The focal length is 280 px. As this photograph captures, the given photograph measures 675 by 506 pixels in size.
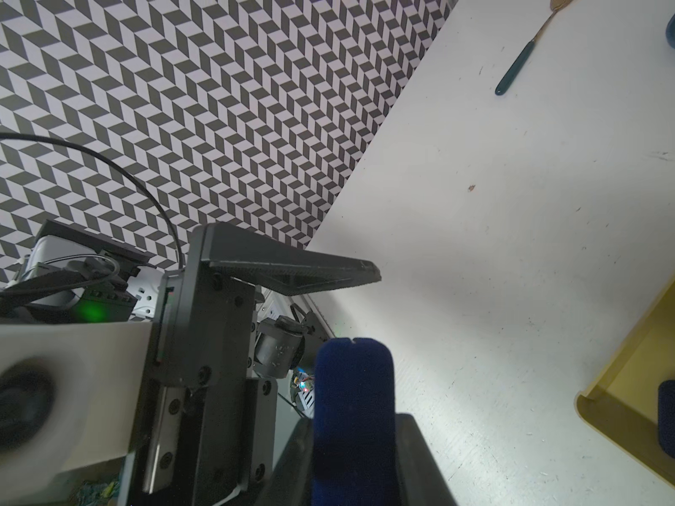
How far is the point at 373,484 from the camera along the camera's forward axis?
0.244ft

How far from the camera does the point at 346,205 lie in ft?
2.06

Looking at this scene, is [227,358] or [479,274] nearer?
[227,358]

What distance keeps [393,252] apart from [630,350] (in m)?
0.30

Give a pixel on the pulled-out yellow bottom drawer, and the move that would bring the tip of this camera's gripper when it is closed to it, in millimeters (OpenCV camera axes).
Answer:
(634, 351), offset (254, 25, 150)

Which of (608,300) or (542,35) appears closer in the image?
(608,300)

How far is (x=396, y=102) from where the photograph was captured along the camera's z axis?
0.64 metres

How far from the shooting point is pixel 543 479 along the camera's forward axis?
25.5cm

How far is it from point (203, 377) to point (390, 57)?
0.71 m

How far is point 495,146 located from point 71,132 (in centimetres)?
66.2

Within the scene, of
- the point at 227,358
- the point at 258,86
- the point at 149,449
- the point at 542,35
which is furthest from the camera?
the point at 258,86

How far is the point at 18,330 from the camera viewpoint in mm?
61

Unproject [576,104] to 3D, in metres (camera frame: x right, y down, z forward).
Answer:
(0.303, -0.177, 0.366)

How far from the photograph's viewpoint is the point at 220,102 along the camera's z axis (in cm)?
53.4

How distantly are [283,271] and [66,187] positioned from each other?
1.889 ft

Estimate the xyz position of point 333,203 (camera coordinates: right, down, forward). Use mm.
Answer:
(-8, -106, 665)

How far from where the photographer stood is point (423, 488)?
2.33 inches

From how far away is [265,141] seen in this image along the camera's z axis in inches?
23.37
